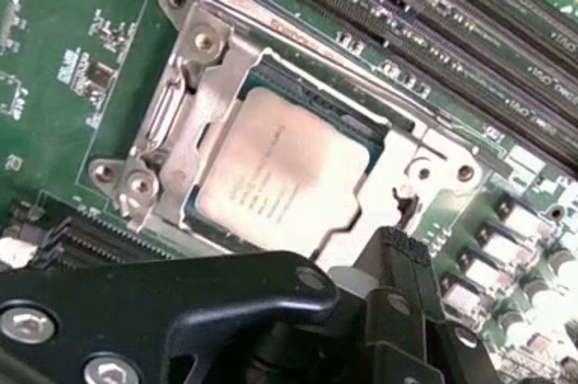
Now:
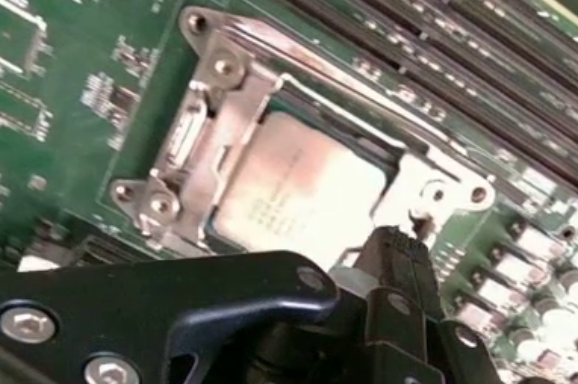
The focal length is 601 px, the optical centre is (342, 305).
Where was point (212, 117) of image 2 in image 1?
[191, 93]
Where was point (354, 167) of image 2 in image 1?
[338, 144]
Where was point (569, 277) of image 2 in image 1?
[558, 257]
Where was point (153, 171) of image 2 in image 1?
[132, 150]
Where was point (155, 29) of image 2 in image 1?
[132, 2]
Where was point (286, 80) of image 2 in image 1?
[267, 55]
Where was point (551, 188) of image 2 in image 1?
[539, 166]
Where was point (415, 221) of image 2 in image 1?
[400, 201]
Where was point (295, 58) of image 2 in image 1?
[277, 31]
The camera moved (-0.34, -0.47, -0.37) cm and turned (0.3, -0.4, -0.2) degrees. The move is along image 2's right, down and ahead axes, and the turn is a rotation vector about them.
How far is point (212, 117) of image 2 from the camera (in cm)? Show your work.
In image 1: (191, 93)
Lens distortion: small
Corrected for the turn = (191, 93) rotated by (-0.3, 0.4, 0.2) degrees = (196, 96)
Disparity in y = 96 - 117 = -21 px
Pixels from centre = 96 - 305 = -209 px
Depth = (focal length * move down - pixels from centre * move ahead) / disparity = (601 * (-0.47) - (-209) * (-0.37)) / (-21) = (-282.47 - 77.33) / (-21) = -359.8 / (-21) = 17.1 cm
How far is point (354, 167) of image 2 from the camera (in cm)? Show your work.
In image 1: (338, 144)
Lens distortion: small
Corrected for the turn = (338, 144) rotated by (-0.3, 0.4, 0.2) degrees = (343, 147)
Disparity in y = 147 - 167 = -20 px
Pixels from centre = 147 - 305 = -158 px
Depth = (focal length * move down - pixels from centre * move ahead) / disparity = (601 * (-0.47) - (-158) * (-0.37)) / (-20) = (-282.47 - 58.46) / (-20) = -340.93 / (-20) = 17.0 cm
